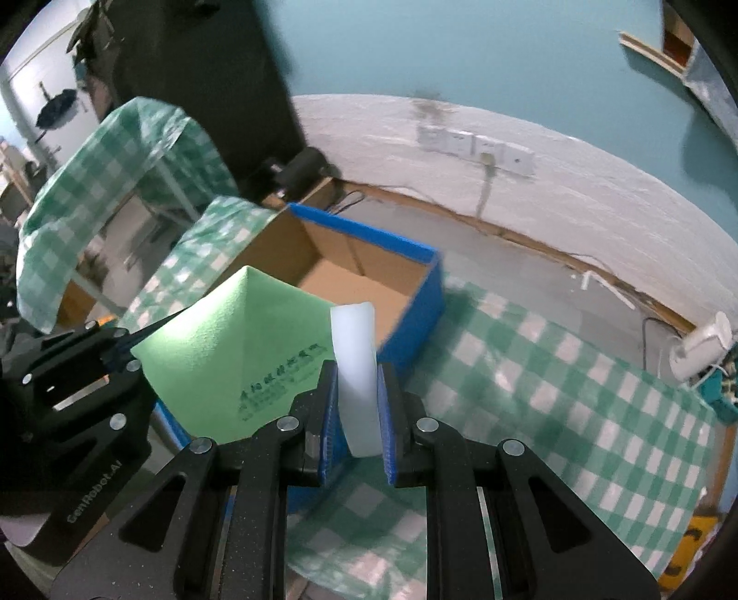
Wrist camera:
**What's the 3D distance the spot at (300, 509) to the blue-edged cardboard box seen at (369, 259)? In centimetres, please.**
31.4 cm

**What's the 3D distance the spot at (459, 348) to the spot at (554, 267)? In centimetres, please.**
68.7 cm

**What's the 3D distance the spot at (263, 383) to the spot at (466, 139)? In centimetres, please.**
79.7 cm

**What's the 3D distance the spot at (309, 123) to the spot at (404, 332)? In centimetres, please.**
99.4 cm

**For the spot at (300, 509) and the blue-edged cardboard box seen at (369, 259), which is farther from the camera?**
The blue-edged cardboard box seen at (369, 259)

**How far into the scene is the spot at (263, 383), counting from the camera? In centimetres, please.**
11.9 cm

